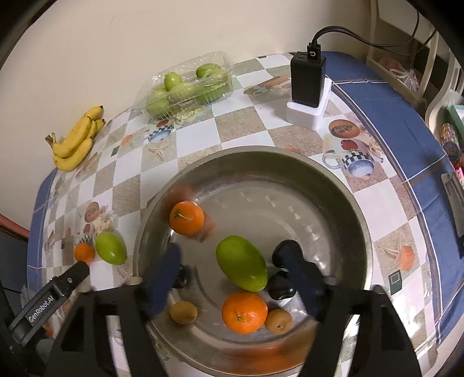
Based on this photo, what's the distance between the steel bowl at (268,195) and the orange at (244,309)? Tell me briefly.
The steel bowl at (268,195) and the orange at (244,309) are 12.0 centimeters apart.

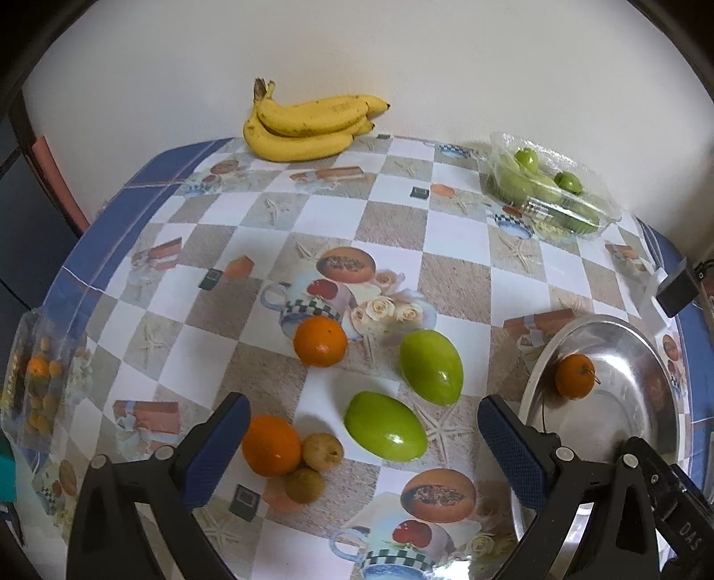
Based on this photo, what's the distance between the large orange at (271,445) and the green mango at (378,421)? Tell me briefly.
The large orange at (271,445) and the green mango at (378,421) are 6.5 centimeters apart.

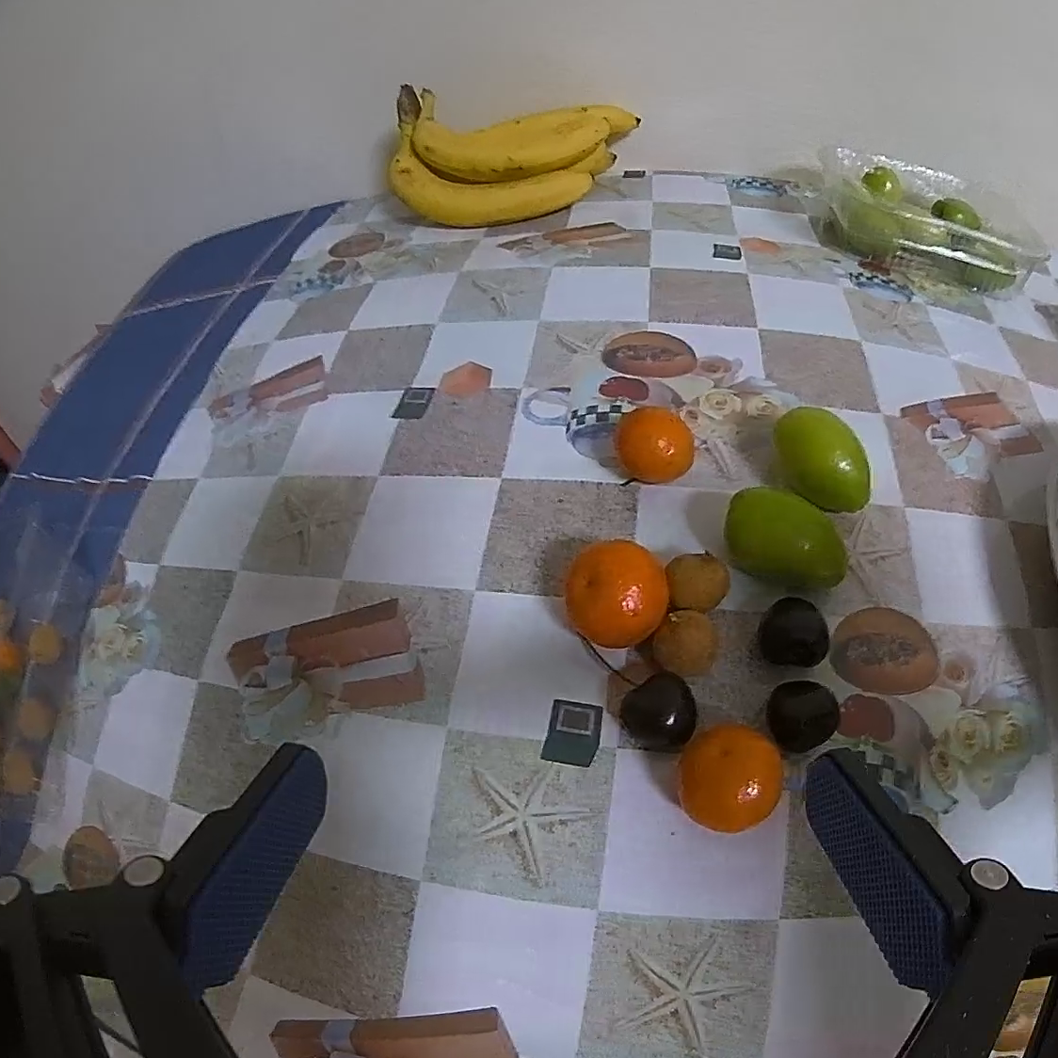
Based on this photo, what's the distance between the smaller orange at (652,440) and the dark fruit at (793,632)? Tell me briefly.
The smaller orange at (652,440) and the dark fruit at (793,632) are 10.1 centimeters apart.

